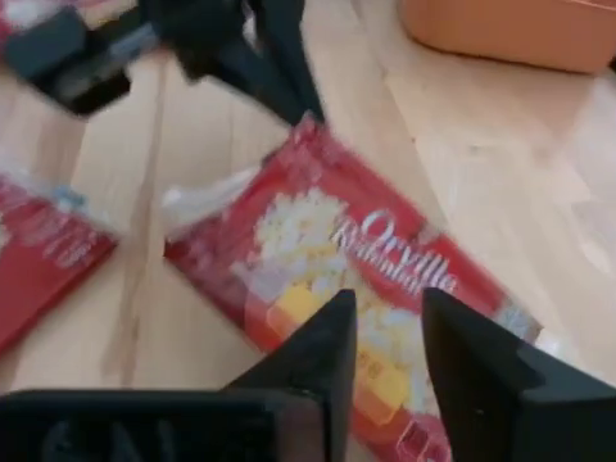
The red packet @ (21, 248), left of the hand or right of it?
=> Left
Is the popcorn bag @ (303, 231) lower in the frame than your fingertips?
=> No
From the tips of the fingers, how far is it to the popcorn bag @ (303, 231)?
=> 6.9 centimeters
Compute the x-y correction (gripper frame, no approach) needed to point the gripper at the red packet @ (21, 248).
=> Left 16.8 centimeters and down 2.1 centimeters
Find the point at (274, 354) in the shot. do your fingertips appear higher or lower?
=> Higher
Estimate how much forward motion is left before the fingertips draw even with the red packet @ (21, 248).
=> 8.6 centimeters
